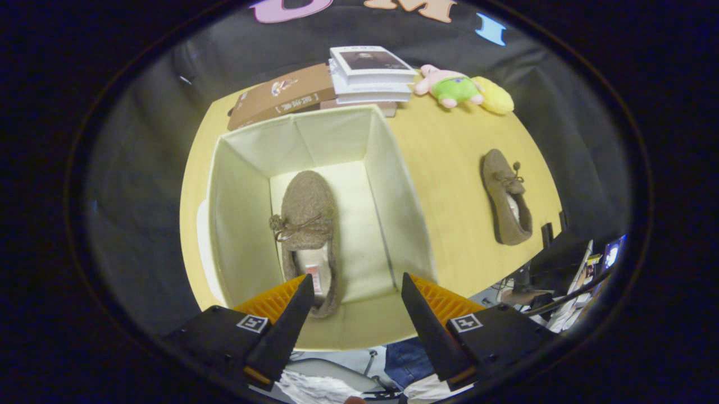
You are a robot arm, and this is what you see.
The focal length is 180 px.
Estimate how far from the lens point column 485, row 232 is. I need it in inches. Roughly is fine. roughly 13 in
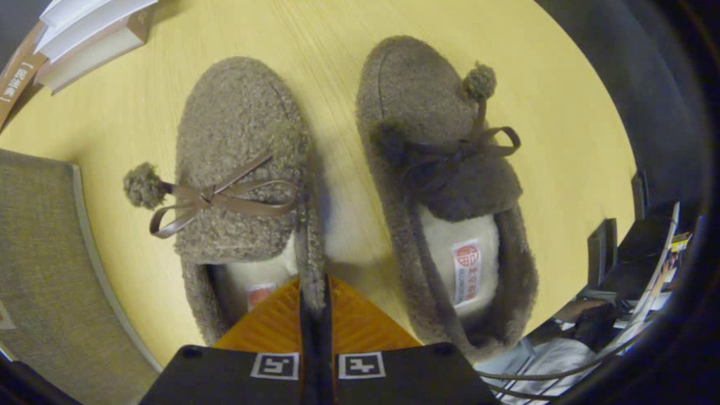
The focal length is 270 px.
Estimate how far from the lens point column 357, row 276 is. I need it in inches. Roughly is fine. roughly 7 in
